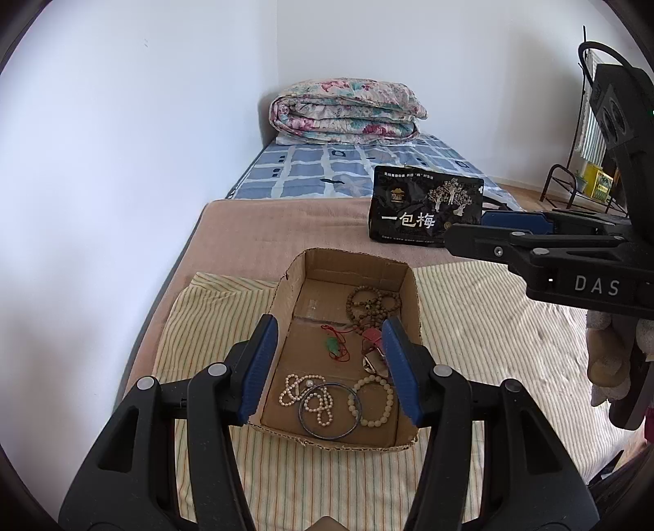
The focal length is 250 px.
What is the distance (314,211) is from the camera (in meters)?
0.590

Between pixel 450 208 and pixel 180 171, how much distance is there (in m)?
0.570

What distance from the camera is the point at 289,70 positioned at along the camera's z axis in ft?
4.057

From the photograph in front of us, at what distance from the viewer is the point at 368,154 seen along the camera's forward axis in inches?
39.38

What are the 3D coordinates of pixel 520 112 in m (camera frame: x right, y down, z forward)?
(1.507, -1.137, 1.277)

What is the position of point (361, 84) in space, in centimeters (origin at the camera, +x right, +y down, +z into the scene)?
(15.1, -78.7, 94.6)

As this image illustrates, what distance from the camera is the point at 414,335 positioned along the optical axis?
0.935 ft

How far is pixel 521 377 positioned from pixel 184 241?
68.0 centimetres

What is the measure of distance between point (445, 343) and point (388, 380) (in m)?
0.110

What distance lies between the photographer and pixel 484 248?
115mm

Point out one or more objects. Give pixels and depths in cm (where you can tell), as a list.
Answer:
- pale bead bracelet (370, 402)
- striped cloth (470, 327): 33.8 cm
- thin metal bangle (327, 413)
- cardboard box (403, 282): 37.6 cm

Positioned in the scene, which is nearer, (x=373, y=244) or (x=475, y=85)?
(x=373, y=244)

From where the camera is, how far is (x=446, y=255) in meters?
0.474

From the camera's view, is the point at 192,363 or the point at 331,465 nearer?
the point at 331,465

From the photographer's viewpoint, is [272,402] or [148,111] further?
[148,111]

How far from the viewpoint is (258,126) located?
99.9 cm

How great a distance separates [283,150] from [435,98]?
1125 mm

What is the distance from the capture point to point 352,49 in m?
1.152
